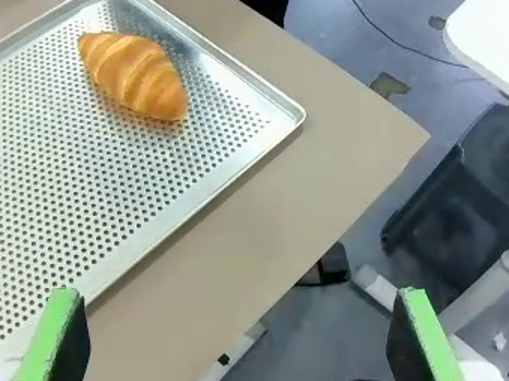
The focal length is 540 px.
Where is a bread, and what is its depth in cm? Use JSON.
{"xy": [131, 66], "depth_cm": 49.7}
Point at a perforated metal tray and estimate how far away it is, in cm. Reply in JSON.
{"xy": [11, 186], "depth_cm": 46.6}
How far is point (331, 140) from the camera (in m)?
0.52
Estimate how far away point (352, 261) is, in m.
1.40
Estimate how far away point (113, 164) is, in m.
0.49
